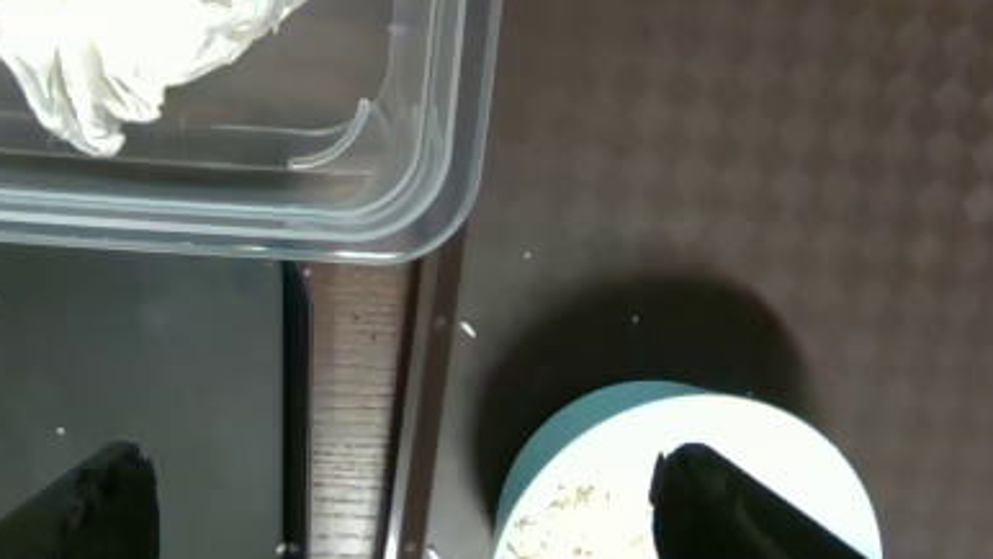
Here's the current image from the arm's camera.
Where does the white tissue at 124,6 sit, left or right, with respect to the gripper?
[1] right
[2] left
2
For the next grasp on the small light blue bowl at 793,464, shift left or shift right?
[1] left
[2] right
2
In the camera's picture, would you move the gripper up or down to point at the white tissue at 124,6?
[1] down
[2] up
2
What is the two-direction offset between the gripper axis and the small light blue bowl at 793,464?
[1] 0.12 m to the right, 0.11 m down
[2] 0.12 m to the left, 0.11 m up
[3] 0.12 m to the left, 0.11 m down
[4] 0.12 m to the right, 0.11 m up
1
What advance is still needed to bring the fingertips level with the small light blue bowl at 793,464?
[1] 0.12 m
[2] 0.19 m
1
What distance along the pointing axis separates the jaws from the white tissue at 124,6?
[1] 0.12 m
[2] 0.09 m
1
